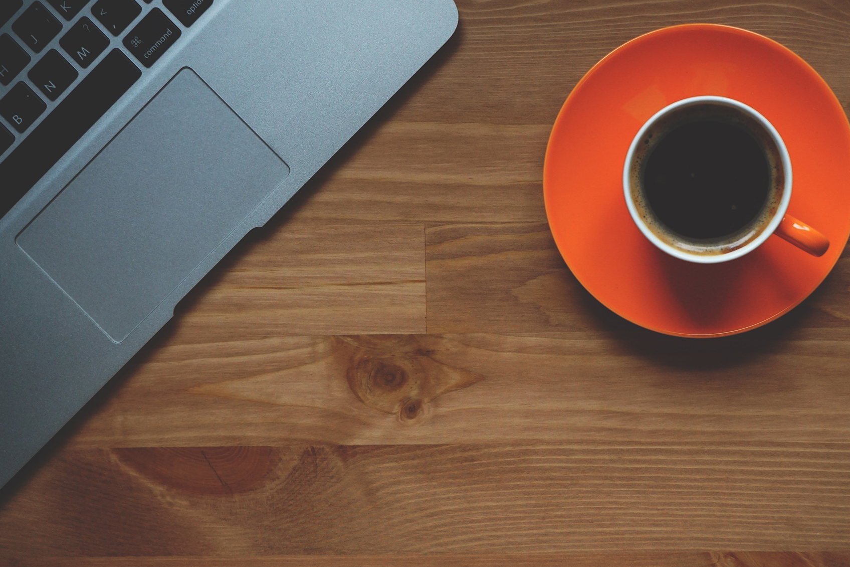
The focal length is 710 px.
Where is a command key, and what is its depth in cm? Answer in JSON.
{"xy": [152, 37], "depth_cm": 28.2}
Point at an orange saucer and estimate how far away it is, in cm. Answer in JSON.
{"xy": [603, 162], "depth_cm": 30.5}
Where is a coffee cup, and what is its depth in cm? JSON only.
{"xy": [711, 182], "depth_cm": 29.9}
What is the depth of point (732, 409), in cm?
32.4
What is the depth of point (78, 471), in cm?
33.2
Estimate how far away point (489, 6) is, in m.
0.323
